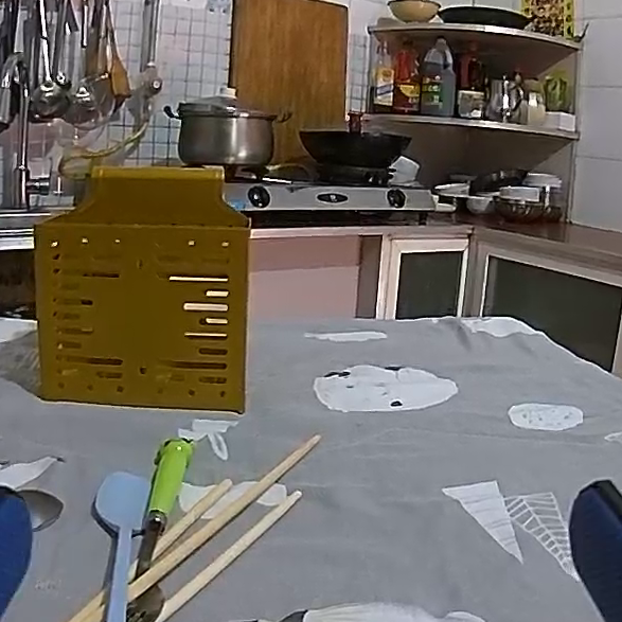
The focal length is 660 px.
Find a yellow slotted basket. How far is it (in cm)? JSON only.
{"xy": [144, 271], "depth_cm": 43.0}
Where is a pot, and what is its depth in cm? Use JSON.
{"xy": [215, 132], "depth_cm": 153.1}
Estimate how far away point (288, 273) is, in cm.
155.1
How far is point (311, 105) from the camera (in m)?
2.055
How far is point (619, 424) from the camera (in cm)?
43.3
